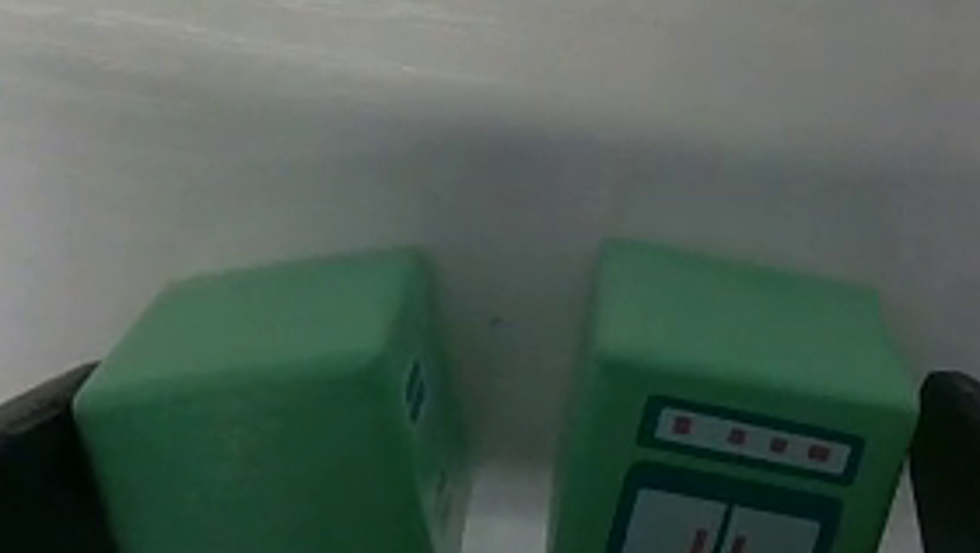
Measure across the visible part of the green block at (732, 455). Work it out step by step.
Real size ~ 3.0 cm
Endpoints: (570, 423), (893, 487)
Size in the image = sqrt((893 - 570)**2 + (487 - 423)**2) = 329 px
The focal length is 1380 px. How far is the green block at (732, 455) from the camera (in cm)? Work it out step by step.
Depth = focal length * real size / size in the image = 1380 * 3.0 / 329 = 12.6 cm
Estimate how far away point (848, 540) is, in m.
0.13
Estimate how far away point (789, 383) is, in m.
0.12
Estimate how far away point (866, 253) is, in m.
0.15
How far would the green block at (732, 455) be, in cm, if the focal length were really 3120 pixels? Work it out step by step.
Depth = focal length * real size / size in the image = 3120 * 3.0 / 329 = 28.4 cm
